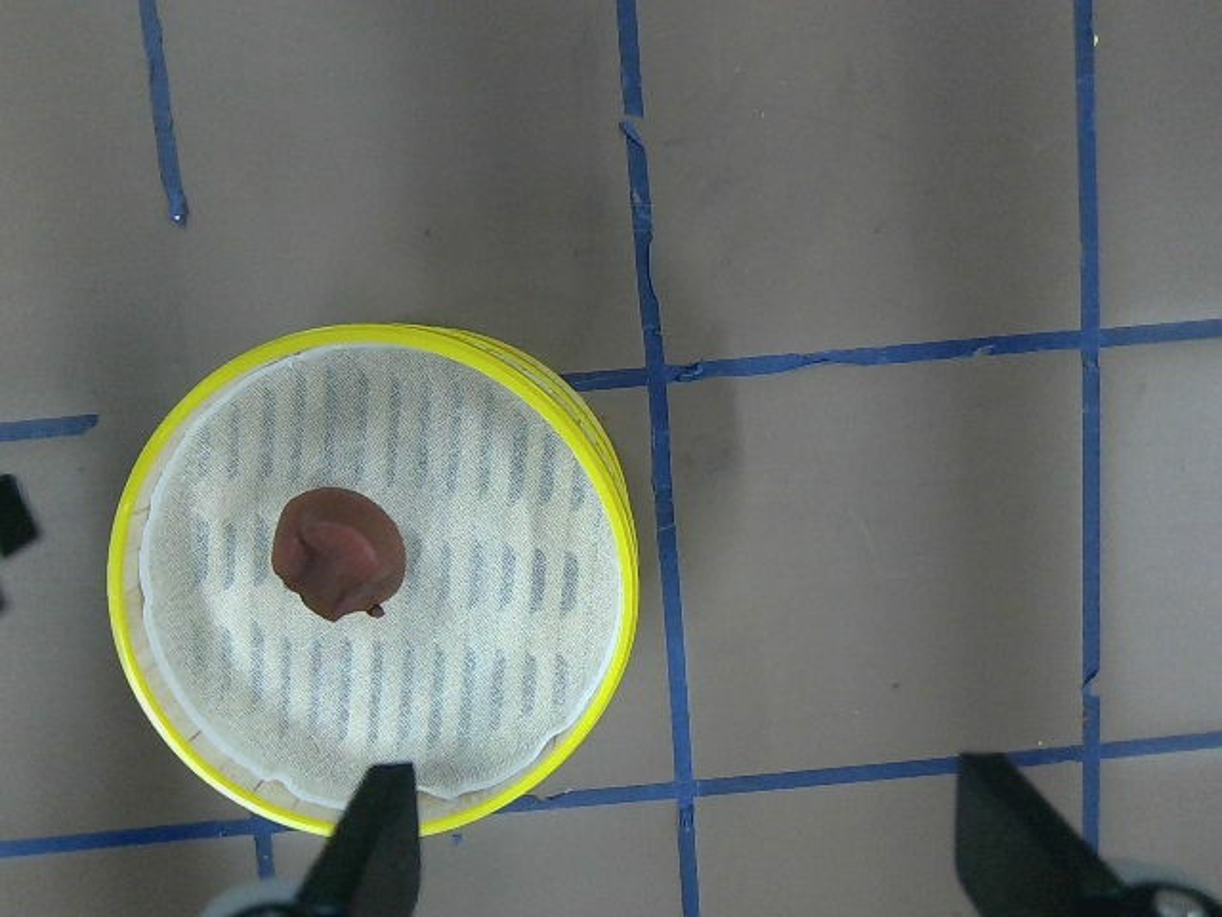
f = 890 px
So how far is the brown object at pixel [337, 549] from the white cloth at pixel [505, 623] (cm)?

8.1 centimeters

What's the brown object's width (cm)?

5.8 centimeters

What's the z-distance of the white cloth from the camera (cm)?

40.1 centimeters

